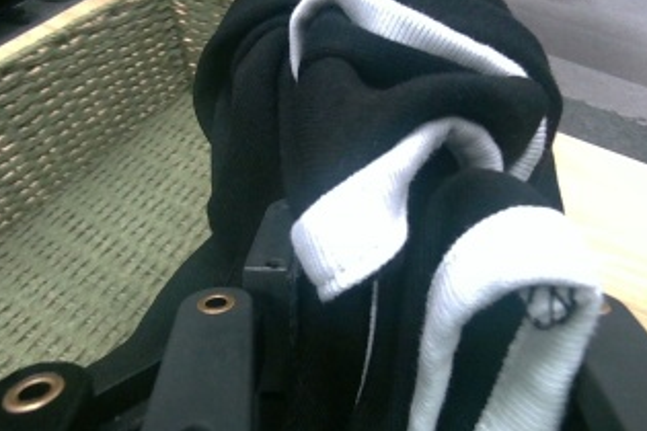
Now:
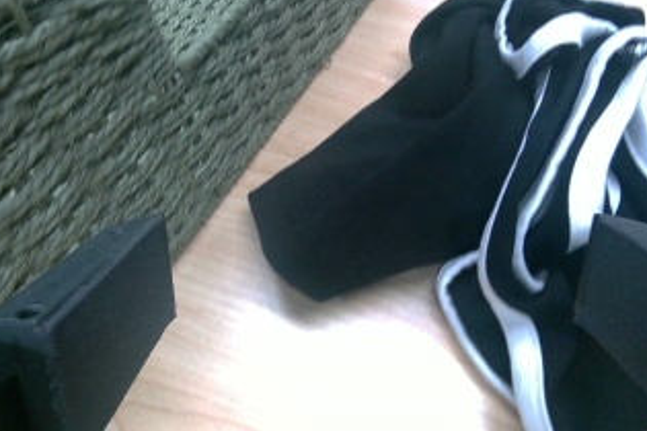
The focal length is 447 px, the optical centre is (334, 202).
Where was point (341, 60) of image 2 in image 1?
hidden
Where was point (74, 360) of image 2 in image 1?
on the gripper
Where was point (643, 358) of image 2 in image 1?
on the gripper
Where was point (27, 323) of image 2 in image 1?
on the gripper
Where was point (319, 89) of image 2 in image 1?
hidden
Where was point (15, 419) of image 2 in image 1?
on the gripper
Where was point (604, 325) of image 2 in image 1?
on the gripper
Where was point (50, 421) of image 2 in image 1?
on the gripper
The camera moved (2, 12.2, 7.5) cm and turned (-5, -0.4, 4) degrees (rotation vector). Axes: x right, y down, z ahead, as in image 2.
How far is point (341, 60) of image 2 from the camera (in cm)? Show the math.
Same point in image 1: hidden, so can't triangulate
Depth by eye ~ 25.9 cm
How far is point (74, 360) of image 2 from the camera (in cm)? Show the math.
Same point in image 1: it moves with the camera, so can't triangulate
Depth by eye ~ 6.2 cm
